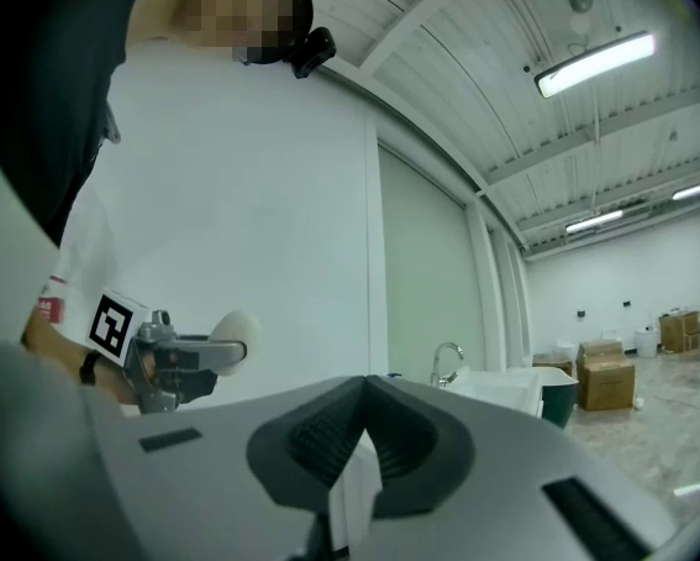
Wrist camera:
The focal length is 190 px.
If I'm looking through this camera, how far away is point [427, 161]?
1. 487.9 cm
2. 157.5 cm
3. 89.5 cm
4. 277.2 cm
2
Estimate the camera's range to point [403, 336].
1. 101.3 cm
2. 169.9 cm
1
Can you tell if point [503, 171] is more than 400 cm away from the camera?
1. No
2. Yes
1
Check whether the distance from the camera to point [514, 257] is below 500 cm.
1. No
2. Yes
2
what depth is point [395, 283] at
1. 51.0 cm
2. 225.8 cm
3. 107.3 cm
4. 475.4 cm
3
